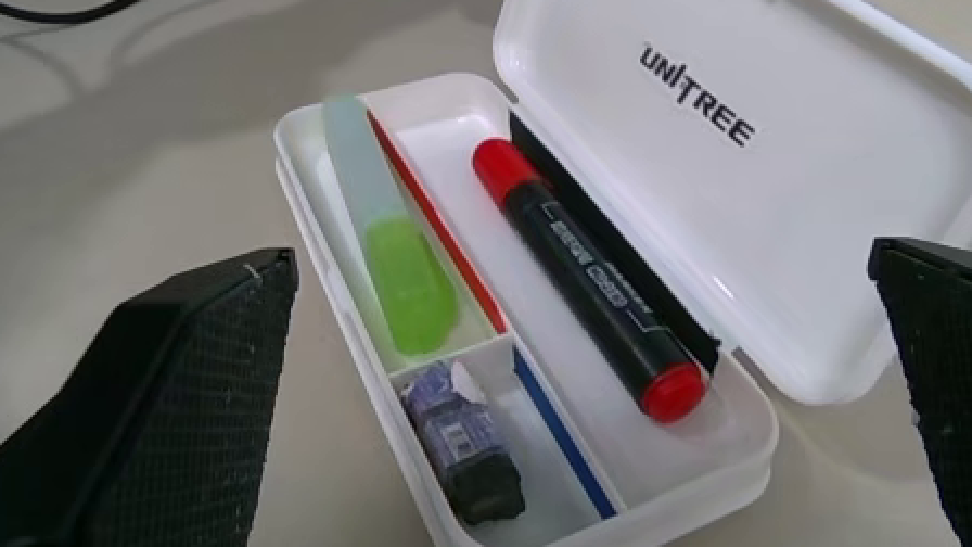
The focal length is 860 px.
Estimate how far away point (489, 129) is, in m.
0.336
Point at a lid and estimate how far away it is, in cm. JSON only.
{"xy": [751, 120], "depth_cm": 23.2}
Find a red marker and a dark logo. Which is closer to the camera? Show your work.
Red marker: pixel (641, 348), depth ≈ 22.4 cm
Dark logo: pixel (693, 94), depth ≈ 25.1 cm
Depths: 22.4 < 25.1
Answer: red marker
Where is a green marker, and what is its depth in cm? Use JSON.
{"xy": [413, 287], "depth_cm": 23.9}
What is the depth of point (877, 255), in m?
0.104
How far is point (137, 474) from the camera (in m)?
0.062
